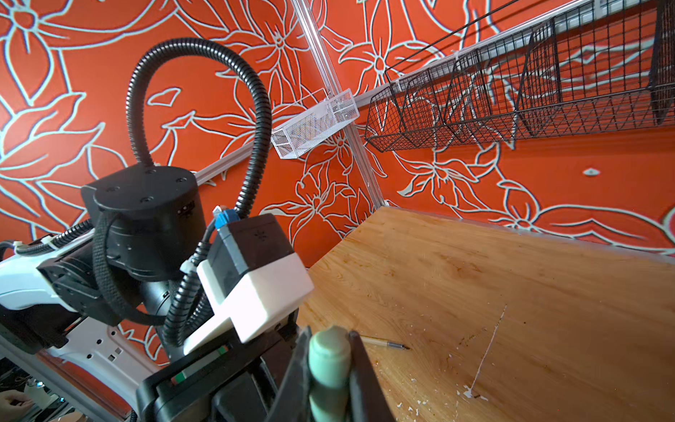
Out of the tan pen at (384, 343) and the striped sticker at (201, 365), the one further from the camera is the tan pen.
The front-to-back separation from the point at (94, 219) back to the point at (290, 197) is 26.6 in.
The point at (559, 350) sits 14.8 in from the camera.
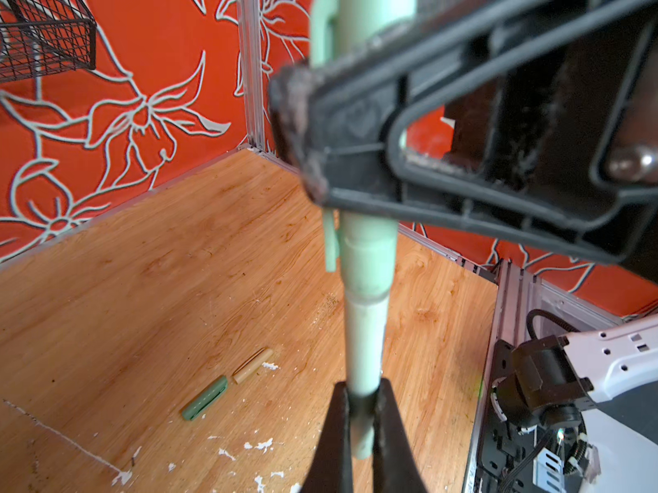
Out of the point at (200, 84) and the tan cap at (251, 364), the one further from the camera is the point at (200, 84).
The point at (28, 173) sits 18.5 in from the camera.
